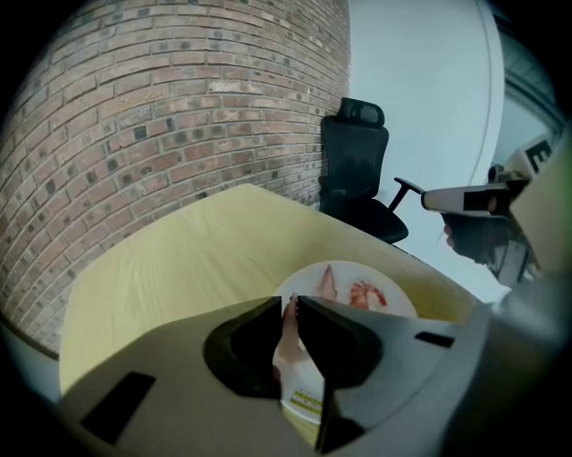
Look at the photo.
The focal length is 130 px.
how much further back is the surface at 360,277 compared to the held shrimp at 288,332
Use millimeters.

36

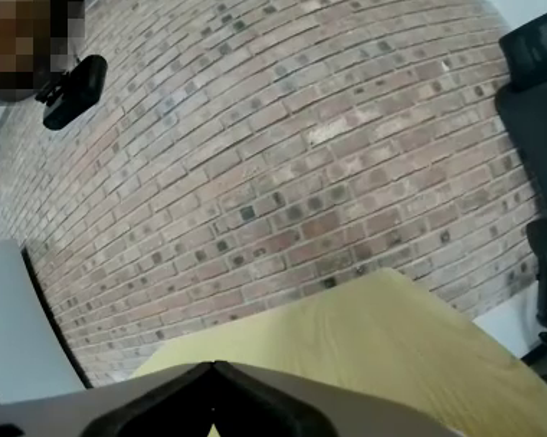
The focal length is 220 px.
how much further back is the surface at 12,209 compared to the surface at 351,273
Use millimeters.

138

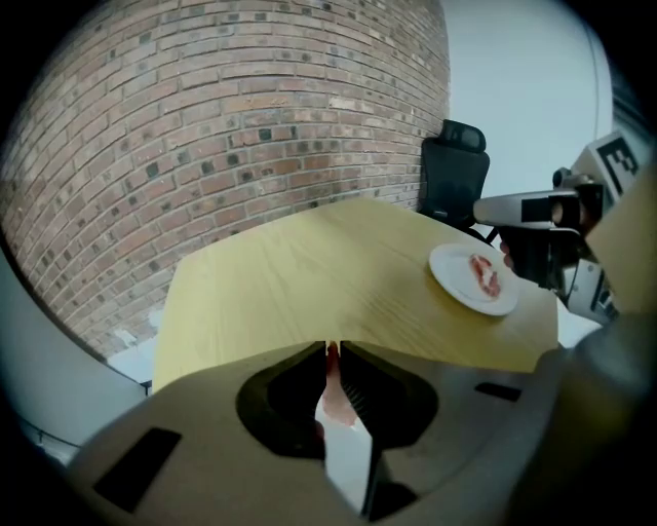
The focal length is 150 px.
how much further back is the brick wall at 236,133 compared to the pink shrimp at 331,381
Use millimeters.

246

